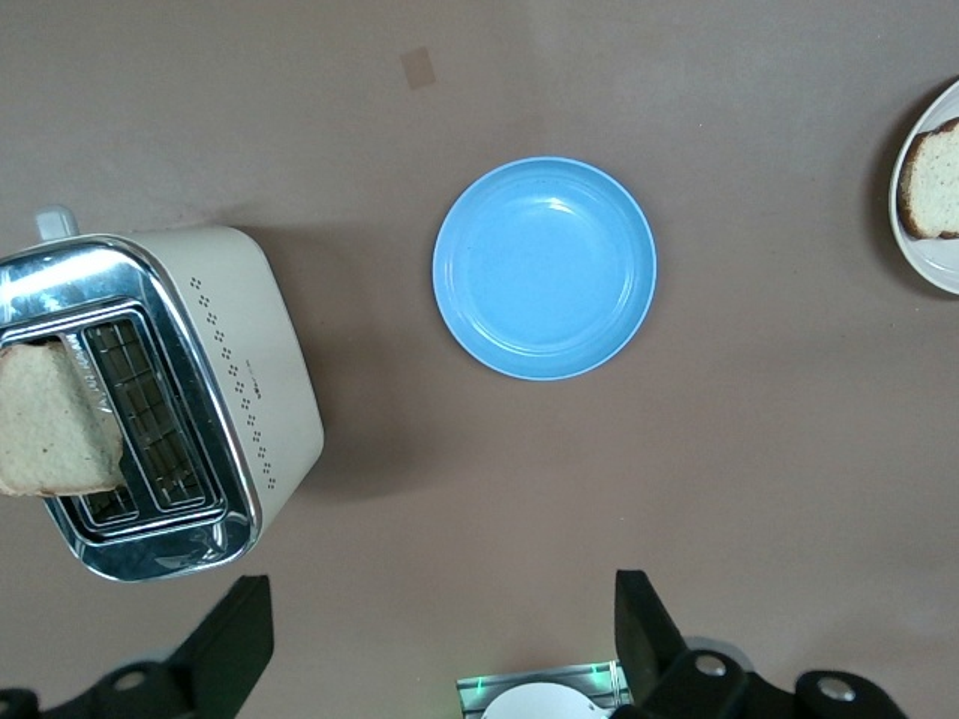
Which side of the image centre has room free of the toaster, left or right?
A: right
B: left
A: right
Quick one, camera's view: which side of the toaster is closer to the gripper, left or right?
A: right
B: left
A: right
